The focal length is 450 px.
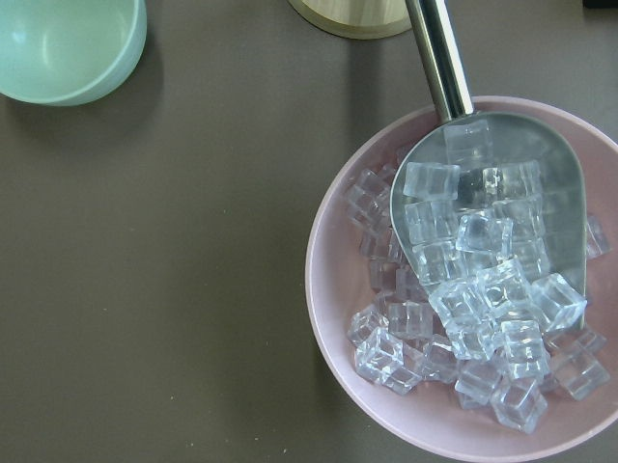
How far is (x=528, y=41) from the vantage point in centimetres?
34.3

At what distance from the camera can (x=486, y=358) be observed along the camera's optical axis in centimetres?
25.4

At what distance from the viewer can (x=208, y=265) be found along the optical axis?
357 mm

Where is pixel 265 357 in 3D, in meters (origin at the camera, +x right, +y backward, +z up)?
(-0.036, -0.351, -0.100)

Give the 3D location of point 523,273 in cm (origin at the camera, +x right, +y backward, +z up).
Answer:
(12.0, -25.0, -2.4)

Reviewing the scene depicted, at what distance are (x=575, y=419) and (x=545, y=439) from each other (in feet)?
0.069

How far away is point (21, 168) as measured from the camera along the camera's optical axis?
0.371 m

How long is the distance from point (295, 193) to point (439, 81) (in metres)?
0.155

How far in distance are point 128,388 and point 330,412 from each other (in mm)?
163

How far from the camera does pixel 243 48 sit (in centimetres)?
36.0

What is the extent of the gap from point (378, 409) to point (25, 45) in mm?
380

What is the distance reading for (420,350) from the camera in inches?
11.35

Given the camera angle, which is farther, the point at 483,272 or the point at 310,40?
the point at 310,40

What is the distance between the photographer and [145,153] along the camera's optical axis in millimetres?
364

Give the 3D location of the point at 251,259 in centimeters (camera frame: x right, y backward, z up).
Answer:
(-4.7, -35.4, -2.4)

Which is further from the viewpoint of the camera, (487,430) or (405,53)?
(405,53)

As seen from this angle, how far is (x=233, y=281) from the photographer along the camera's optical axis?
1.165 feet

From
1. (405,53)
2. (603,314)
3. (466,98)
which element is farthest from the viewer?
(405,53)

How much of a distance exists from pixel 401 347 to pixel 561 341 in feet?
0.313

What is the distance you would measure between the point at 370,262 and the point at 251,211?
0.337 feet

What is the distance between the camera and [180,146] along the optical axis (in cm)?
36.2

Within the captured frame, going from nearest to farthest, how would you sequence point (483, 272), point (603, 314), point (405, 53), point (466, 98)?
point (466, 98) < point (483, 272) < point (603, 314) < point (405, 53)
